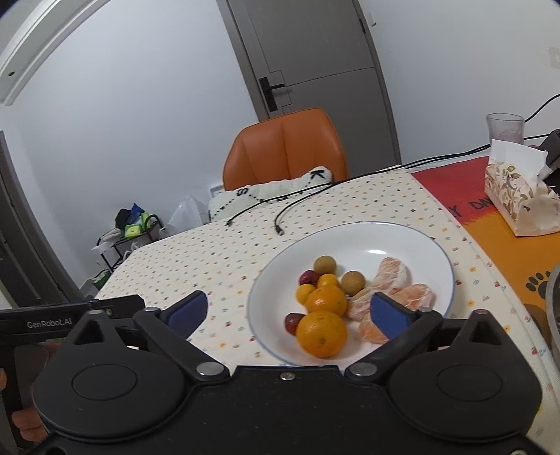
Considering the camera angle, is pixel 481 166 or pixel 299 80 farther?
pixel 299 80

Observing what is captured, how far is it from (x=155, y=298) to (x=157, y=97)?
168.9 cm

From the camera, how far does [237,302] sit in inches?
13.11

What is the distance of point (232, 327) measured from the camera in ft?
0.959

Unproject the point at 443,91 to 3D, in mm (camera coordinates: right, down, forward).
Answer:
(690, -622, 891)

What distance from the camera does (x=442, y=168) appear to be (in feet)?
1.576

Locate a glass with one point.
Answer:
(505, 127)

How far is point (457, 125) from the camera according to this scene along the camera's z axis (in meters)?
0.893

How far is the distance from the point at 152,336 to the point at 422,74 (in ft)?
4.626

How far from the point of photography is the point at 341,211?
1.492 feet

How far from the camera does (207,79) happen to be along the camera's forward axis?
1479 millimetres

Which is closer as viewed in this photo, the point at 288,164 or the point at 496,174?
the point at 496,174

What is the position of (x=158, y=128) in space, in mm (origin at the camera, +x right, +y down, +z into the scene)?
(-931, -737, 1617)

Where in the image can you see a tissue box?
(522,199)

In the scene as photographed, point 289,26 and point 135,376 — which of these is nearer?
point 135,376

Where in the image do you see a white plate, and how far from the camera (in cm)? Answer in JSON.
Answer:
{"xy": [413, 241], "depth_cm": 27.2}

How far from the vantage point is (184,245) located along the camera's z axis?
54.9cm

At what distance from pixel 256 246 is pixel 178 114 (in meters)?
1.583

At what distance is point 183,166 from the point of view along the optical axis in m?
1.764

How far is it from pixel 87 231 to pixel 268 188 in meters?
2.167
